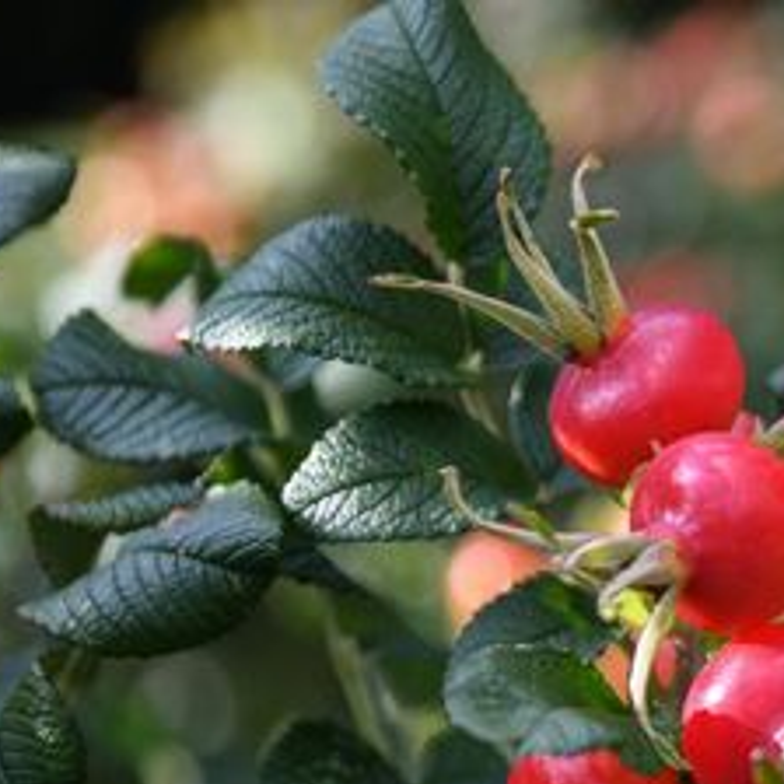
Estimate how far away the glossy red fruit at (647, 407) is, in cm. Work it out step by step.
Opposite edges: (552, 439), (736, 340)
Actual span ≈ 2.4 cm
Apparent span = √((736 − 552)² + (439 − 340)²) = 209 px
Focal length ≈ 3930 px
Distance from the camera = focal length × actual span / apparent span = 3930 × 2.4 / 209 = 45.1 cm
